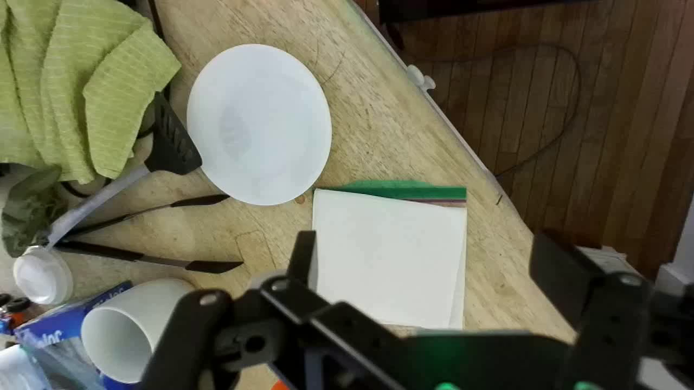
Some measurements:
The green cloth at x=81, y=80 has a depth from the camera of 17.5 inches.
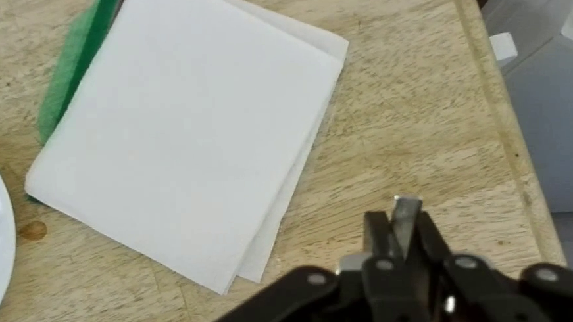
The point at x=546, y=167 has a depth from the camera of 27.0 inches.
